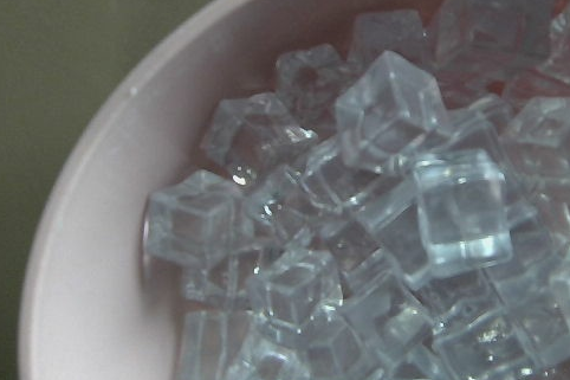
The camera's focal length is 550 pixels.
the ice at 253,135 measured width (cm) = 2.5
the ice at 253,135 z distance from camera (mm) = 162
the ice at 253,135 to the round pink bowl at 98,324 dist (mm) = 64
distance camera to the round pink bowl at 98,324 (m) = 0.140
